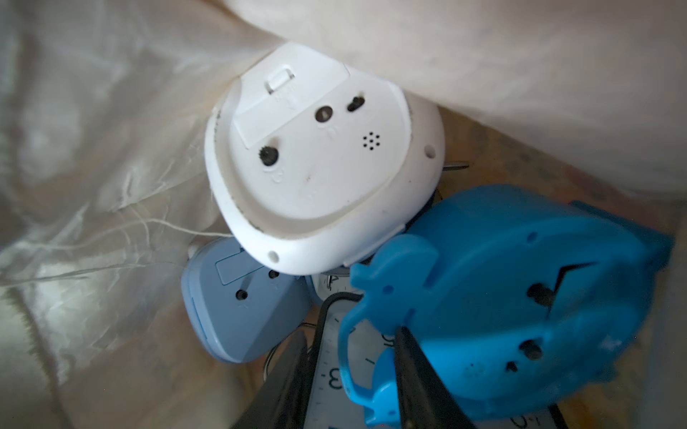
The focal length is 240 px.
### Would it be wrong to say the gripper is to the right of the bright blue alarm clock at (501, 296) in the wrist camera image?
Yes

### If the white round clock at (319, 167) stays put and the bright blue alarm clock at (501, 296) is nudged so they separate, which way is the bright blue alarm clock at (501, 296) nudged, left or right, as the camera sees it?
Right

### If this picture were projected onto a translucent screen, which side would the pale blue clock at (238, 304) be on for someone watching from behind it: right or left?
Right

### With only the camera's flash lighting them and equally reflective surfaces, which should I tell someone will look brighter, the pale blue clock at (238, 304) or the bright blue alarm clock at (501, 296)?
The bright blue alarm clock

